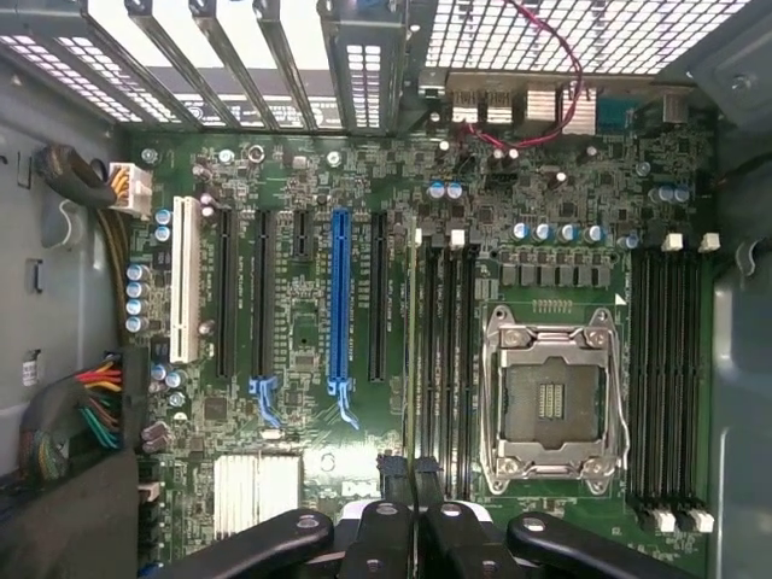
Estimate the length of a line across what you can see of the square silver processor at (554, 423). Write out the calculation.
Real span ≈ 8.3 cm
Endpoints: (554, 325), (554, 478)
Span in pixels = 478 - 325 = 153 px
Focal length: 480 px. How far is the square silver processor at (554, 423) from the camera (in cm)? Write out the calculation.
Distance from the camera = focal length * real span / span in pixels = 480 * 8.3 / 153 = 26.0 cm
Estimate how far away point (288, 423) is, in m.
0.258
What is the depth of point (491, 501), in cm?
26.0
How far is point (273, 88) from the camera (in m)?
0.205
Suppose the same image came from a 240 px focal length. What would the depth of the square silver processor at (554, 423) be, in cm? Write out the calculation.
Distance from the camera = focal length * real span / span in pixels = 240 * 8.3 / 153 = 13.0 cm
